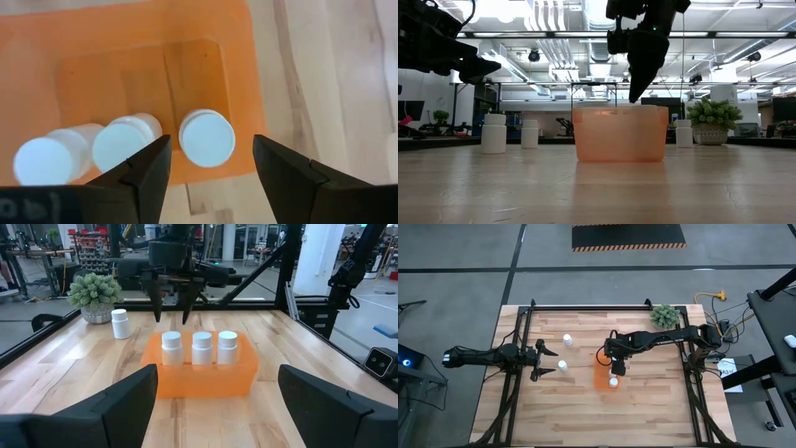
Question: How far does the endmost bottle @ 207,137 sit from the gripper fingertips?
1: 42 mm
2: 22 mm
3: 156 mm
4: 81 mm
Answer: 2

